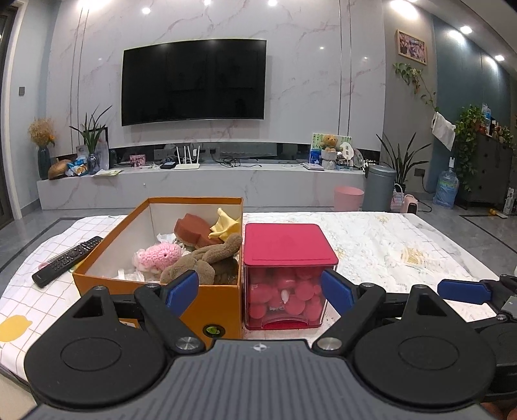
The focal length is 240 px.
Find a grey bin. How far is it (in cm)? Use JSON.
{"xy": [380, 187], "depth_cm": 172.0}
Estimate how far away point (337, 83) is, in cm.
179.3
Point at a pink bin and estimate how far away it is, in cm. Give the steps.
Pixel: (349, 197)
Edge pixels: (333, 199), (363, 199)
Span in pixels = 363 - 333 = 30 px
True span: about 20.9 cm
Distance from the camera = focal length * true span / span in pixels = 240 * 20.9 / 30 = 167.2 cm
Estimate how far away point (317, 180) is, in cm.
185.8
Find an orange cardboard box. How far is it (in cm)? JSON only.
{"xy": [213, 304], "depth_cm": 24.0}
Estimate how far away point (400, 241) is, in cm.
56.4
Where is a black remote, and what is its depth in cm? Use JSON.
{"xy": [68, 262], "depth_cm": 39.0}
